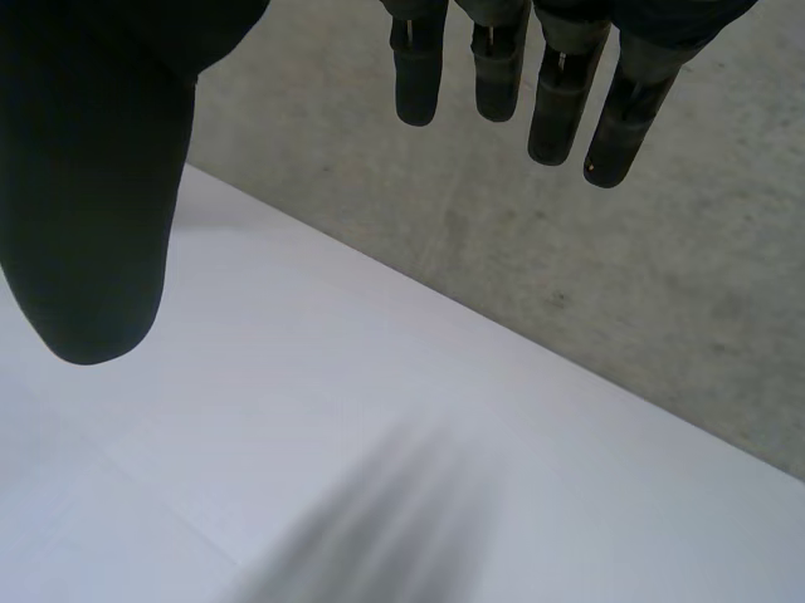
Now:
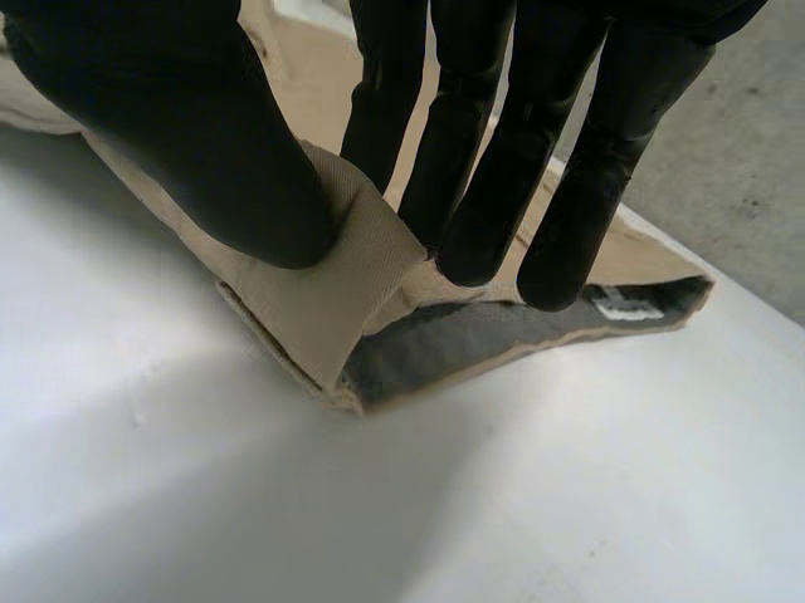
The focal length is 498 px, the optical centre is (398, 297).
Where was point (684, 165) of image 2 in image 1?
[506, 272]
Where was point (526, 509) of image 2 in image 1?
out of view
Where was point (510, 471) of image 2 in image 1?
out of view
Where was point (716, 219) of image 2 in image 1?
[539, 311]
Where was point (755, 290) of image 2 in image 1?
[579, 362]
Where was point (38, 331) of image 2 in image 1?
out of view
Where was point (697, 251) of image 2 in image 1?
[532, 338]
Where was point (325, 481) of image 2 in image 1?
out of view
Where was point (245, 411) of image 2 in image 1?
out of view
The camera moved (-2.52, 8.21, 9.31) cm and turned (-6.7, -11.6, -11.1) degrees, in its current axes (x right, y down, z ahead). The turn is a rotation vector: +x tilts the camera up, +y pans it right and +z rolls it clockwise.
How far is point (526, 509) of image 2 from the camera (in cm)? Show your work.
Match in image 1: out of view, so can't triangulate
Estimated depth ≈ 15.8 cm
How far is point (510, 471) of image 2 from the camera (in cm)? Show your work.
Match in image 1: out of view, so can't triangulate
Estimated depth ≈ 16.8 cm
